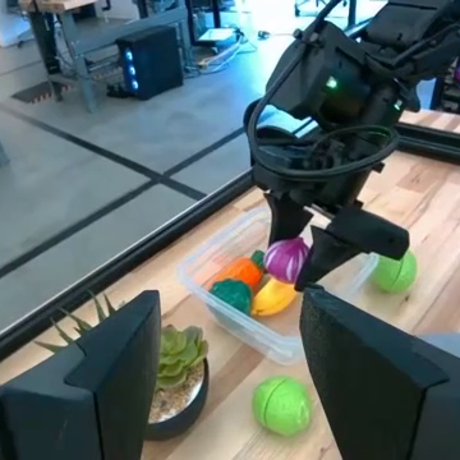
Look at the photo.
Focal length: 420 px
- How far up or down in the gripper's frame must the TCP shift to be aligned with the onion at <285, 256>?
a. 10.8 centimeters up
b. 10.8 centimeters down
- b
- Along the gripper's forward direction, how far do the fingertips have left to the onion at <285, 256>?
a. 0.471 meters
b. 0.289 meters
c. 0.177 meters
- b
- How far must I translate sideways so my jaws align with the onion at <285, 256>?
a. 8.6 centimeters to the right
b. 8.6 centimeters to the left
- a
